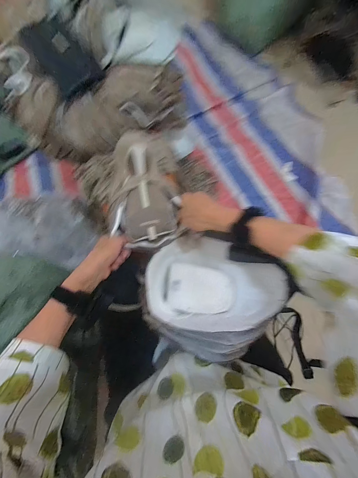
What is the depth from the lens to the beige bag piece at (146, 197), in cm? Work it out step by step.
Opposite edges: (136, 131), (148, 250)
Real span across the view ≈ 24.4 cm
Span in pixels = √((148 - 136)² + (250 - 131)²) = 120 px
Focal length ≈ 200 px
Distance = focal length × real span / span in pixels = 200 × 24.4 / 120 = 40.7 cm
